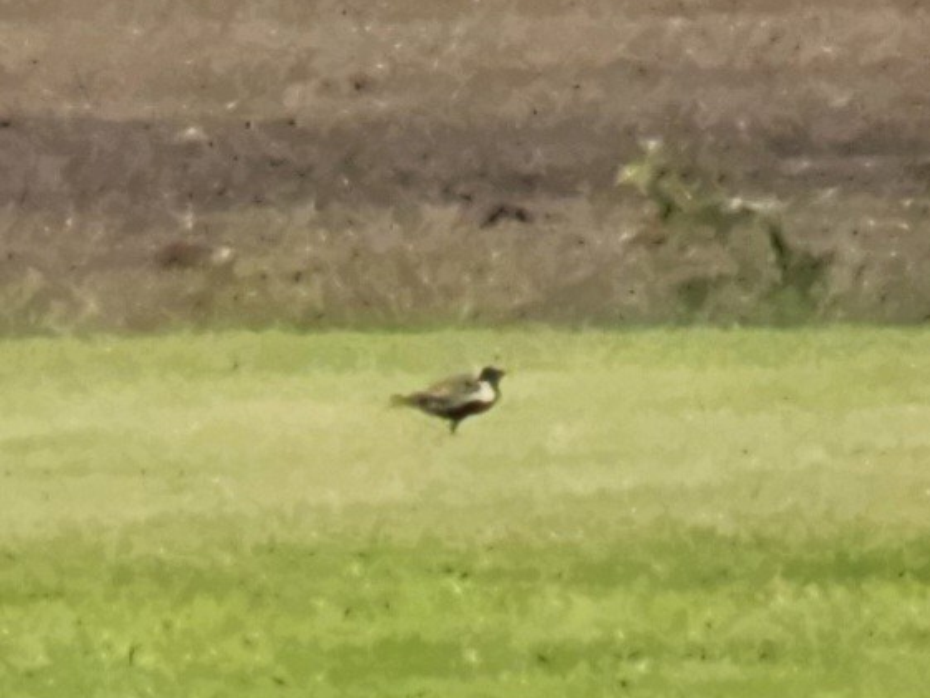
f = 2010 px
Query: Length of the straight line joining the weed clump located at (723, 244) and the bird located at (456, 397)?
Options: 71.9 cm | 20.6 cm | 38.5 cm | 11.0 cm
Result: 71.9 cm
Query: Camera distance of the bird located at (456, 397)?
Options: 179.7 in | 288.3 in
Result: 179.7 in
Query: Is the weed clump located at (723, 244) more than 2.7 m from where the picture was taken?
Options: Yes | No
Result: Yes
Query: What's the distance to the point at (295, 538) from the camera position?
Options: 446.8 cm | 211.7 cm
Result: 446.8 cm
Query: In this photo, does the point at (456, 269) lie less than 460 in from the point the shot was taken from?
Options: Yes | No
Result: Yes
